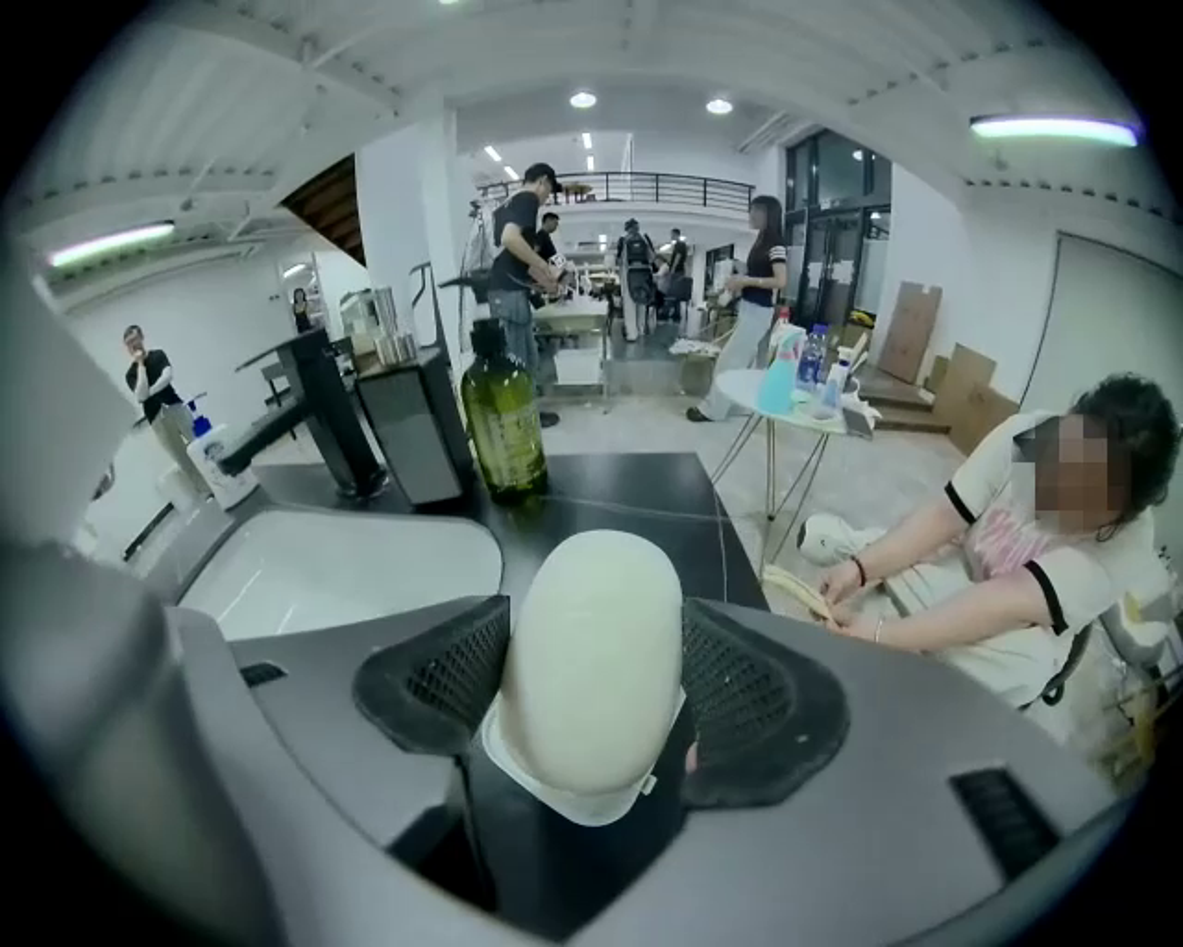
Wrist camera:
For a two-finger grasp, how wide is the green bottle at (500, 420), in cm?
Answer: 5.7 centimetres.
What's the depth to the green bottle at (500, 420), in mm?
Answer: 211 millimetres.
